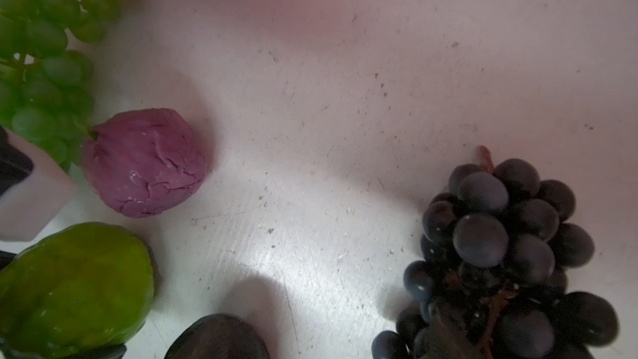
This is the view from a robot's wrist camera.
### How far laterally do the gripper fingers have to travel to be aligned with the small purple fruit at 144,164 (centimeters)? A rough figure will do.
left 10

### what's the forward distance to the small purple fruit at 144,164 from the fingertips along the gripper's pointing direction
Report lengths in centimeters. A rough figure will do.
7

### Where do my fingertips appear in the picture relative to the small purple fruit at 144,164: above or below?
below

